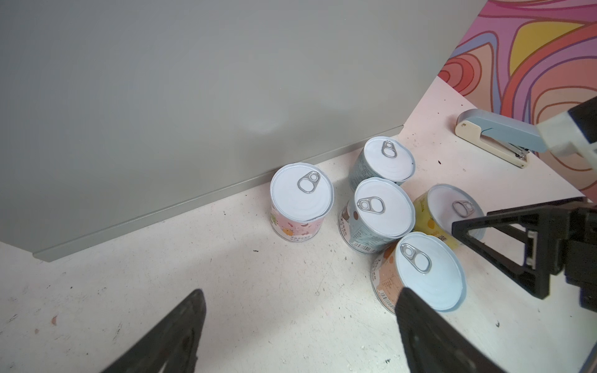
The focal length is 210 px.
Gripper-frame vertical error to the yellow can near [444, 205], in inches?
Down by 2.1 in
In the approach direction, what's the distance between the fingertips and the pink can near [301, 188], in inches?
Approx. 6.0 in
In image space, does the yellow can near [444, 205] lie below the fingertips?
No
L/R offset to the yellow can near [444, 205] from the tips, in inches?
Right by 7.3 in
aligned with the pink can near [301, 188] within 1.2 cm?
No
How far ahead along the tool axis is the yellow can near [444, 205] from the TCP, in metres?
Approx. 0.161 m
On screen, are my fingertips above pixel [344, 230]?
No
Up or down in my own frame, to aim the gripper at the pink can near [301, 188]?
Down
